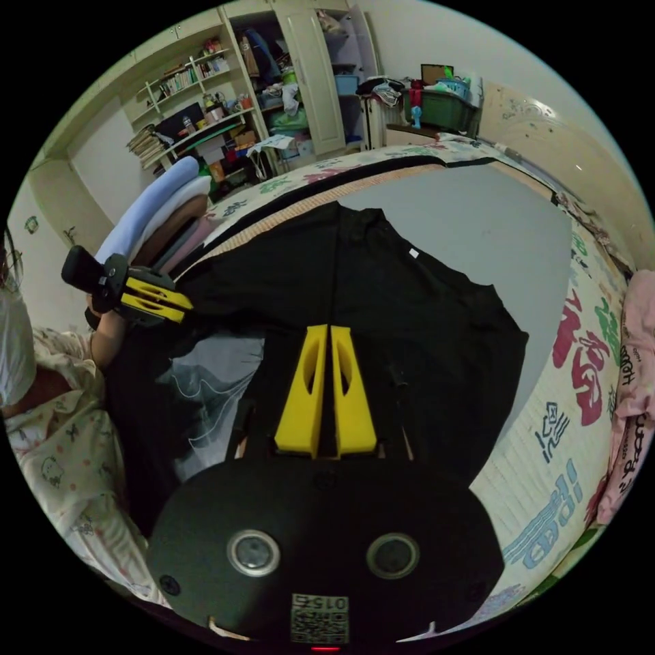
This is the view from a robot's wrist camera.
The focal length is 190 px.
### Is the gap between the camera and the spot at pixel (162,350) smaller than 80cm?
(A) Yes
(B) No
A

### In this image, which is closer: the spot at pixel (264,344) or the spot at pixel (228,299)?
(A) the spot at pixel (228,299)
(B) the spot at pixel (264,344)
B

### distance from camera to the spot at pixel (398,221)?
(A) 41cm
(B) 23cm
A

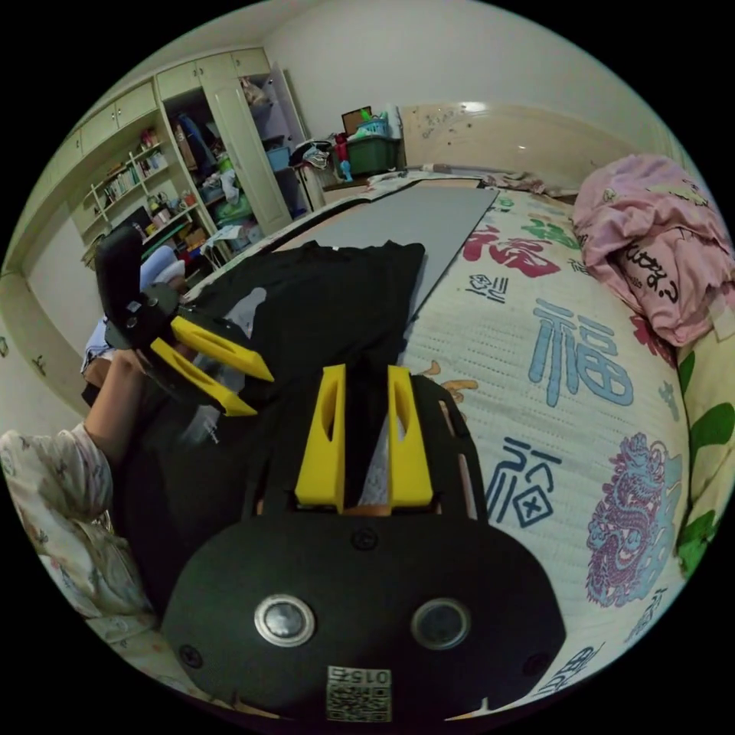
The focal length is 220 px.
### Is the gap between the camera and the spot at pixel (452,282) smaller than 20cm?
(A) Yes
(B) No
B

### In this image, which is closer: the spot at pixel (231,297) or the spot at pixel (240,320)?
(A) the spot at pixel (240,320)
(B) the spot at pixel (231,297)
A

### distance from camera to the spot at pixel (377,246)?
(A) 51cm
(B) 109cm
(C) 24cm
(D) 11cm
A

